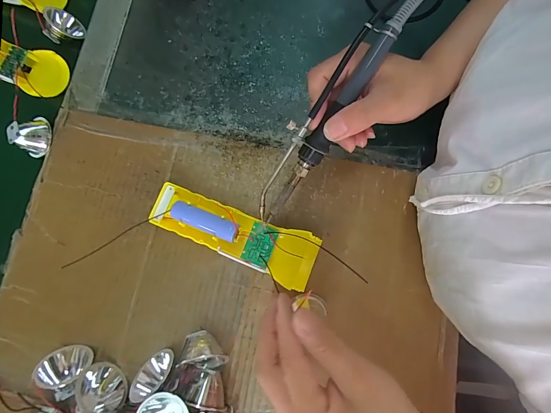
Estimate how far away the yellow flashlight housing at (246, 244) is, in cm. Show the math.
Edges: (157, 195), (313, 268)
Physical size ≈ 16.0 cm
Size in pixels = √((313 − 157)² + (268 − 195)²) = 172 px
Focal length ≈ 320 px
Depth = focal length × physical size / size in pixels = 320 × 16.0 / 172 = 29.8 cm
